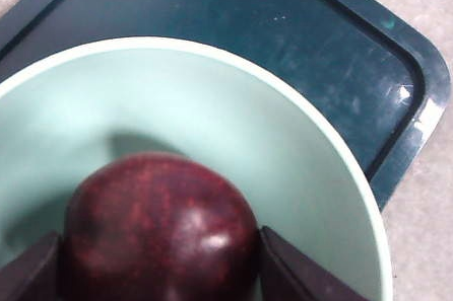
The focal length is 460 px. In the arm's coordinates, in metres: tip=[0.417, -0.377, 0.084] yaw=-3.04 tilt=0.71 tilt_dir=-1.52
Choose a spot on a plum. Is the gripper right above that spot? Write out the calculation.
Plum: pixel (158, 258)
Spot straight below the gripper: (164, 243)
Offset right in the picture: about -0.002 m
Offset up in the picture: about -0.005 m
Picture right, in the arm's axes = (cos(yaw), sin(yaw)) = (cos(-3.04), sin(-3.04)) = (-0.995, -0.101)
Picture up, in the arm's axes = (-sin(yaw), cos(yaw)) = (0.101, -0.995)
Move = offset right * picture right + offset up * picture up = -0.002 * (-0.995, -0.101) + (-0.005) * (0.101, -0.995) = (0.001, 0.005) m
Goal = tip + move = (0.417, -0.377) + (0.001, 0.005) = (0.418, -0.372) m
Length of the move = sqrt(0.001^2 + 0.005^2) = 0.005 m
Lined up (within 0.02 m)? 0.005 < 0.02, so yes
